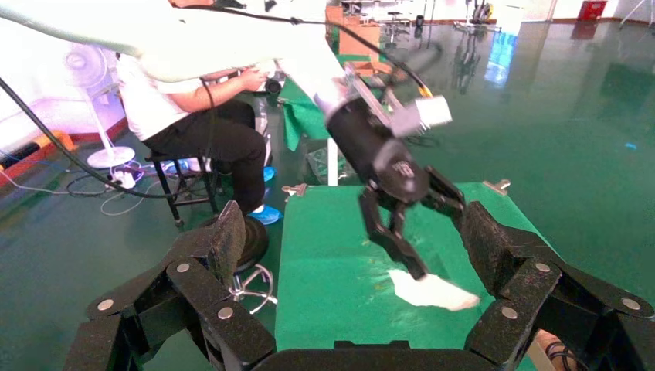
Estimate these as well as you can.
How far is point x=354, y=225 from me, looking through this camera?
0.79 m.
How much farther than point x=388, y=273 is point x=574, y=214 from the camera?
0.88 m.
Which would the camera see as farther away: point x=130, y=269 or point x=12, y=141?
Point x=12, y=141.
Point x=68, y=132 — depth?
2.16 m.
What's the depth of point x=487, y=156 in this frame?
1.98 m.
